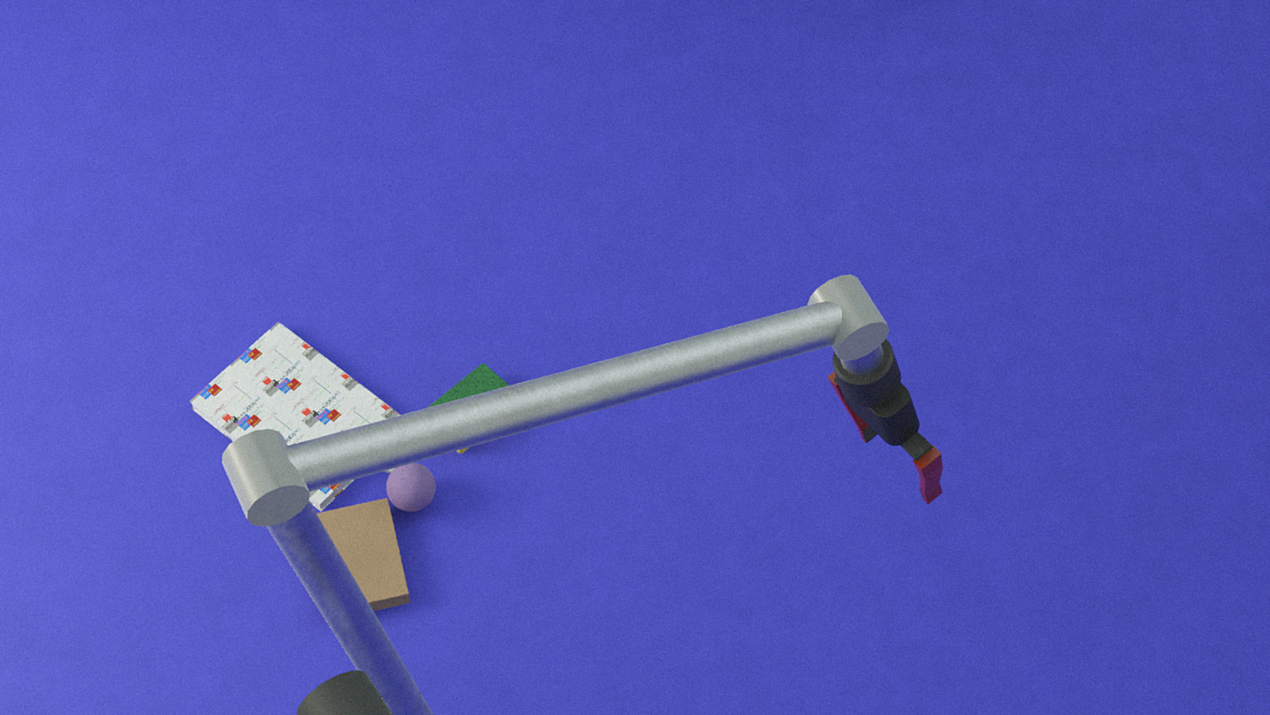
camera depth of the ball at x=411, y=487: 2.76 m
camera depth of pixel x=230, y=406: 2.86 m
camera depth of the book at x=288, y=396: 2.87 m
